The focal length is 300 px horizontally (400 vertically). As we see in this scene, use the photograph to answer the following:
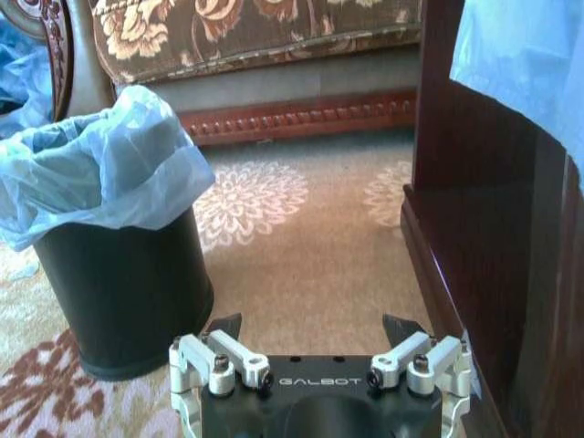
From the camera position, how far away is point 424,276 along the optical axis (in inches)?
19.10

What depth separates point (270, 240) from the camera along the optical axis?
2.222 feet

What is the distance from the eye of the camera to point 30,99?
3.905 ft

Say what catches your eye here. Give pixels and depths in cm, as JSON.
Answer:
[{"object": "carpet", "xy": [310, 237], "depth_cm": 66.5}, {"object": "bag", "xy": [100, 173], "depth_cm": 33.8}, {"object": "bin", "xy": [123, 282], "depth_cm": 39.8}]

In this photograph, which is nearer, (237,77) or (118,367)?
(118,367)

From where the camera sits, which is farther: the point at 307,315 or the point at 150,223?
the point at 307,315

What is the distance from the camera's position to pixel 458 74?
28.8 cm

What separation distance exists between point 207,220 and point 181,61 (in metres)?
0.347

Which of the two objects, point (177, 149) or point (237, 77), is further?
point (237, 77)

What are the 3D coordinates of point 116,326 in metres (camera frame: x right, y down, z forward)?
(-0.252, 0.108, 0.417)

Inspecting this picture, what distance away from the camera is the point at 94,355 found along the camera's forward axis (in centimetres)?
43.5

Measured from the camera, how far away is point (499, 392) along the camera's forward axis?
286mm

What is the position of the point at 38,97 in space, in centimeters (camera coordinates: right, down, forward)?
(-103.6, -38.6, 119.7)

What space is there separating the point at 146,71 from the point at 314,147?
0.565 meters

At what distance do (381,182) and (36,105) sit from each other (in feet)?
4.397

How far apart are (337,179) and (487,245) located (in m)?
0.468

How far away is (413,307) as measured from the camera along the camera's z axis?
47.9cm

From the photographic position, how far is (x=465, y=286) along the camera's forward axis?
0.396m
